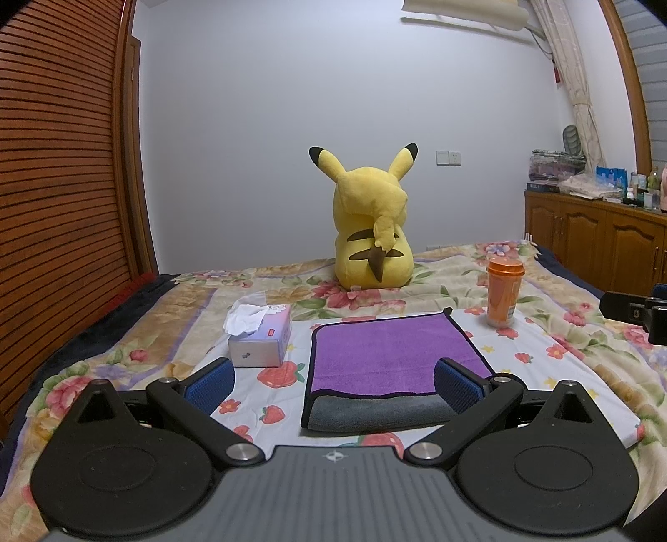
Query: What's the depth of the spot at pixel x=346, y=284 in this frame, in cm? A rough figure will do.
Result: approximately 93 cm
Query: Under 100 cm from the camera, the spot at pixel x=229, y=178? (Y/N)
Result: N
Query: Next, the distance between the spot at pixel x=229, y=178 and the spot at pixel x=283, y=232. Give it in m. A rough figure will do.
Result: approximately 0.49 m
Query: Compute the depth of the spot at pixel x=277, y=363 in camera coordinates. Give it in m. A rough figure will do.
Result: approximately 0.53 m
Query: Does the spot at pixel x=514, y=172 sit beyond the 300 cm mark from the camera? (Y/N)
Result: N
